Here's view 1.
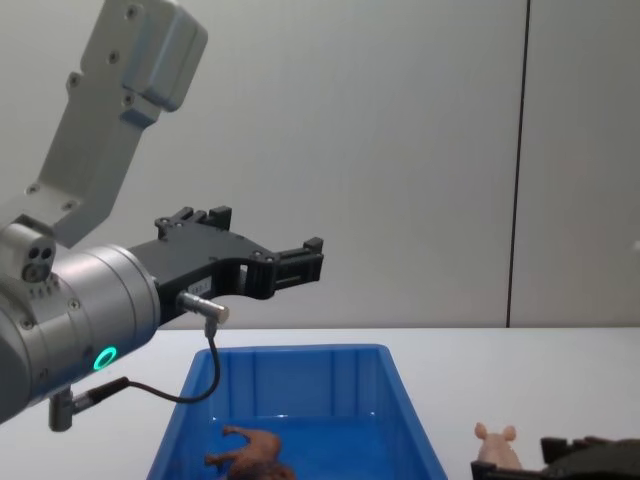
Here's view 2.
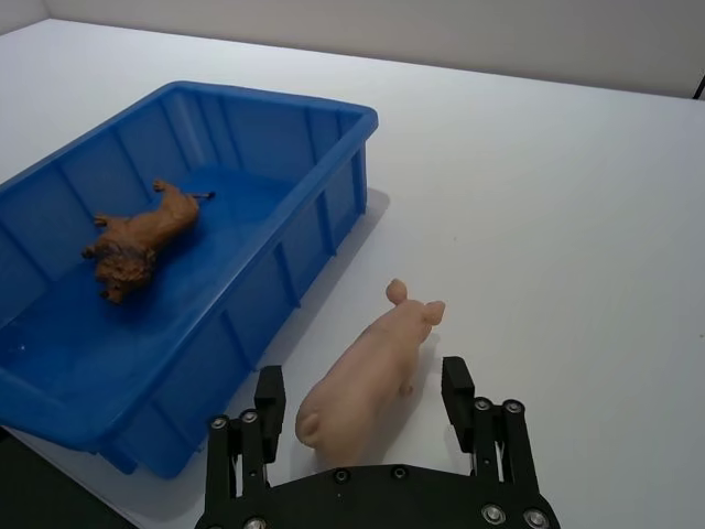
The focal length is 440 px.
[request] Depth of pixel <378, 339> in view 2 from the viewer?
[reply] 189 mm
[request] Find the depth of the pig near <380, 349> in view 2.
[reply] 184 mm
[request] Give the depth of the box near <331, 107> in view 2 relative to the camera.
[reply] 288 mm
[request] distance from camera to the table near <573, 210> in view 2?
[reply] 302 mm
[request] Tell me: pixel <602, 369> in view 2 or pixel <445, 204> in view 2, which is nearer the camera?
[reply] Pixel <602, 369> in view 2
